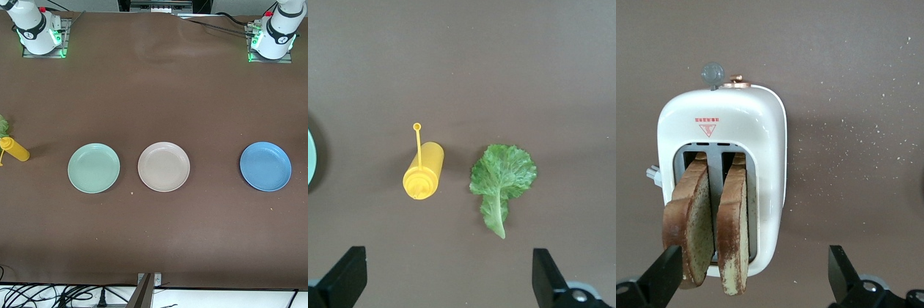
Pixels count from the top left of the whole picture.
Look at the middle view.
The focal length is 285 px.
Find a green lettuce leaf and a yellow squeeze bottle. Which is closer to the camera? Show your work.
Green lettuce leaf: pixel (501, 176), depth ≈ 51.2 cm
Yellow squeeze bottle: pixel (423, 172), depth ≈ 37.3 cm
Comparison: 37.3 < 51.2
Answer: yellow squeeze bottle
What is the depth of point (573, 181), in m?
0.539
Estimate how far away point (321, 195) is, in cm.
53.3
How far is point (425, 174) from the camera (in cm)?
37.2
